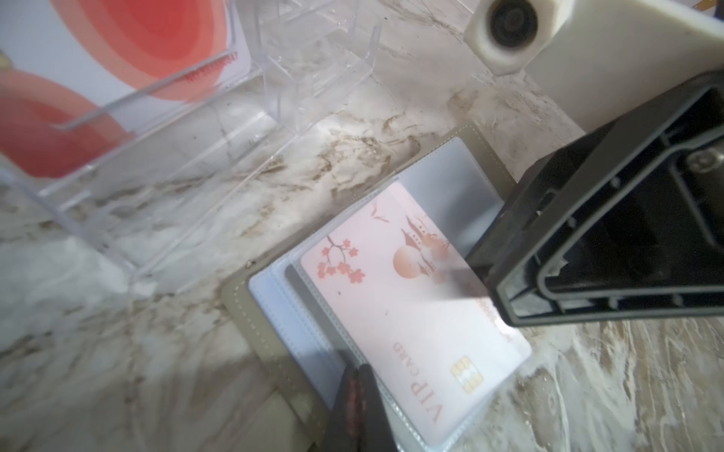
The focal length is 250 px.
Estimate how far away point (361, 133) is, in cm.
16.3
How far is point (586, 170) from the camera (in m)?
0.09
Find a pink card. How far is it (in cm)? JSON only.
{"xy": [403, 292], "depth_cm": 10.5}
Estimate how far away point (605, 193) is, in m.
0.08
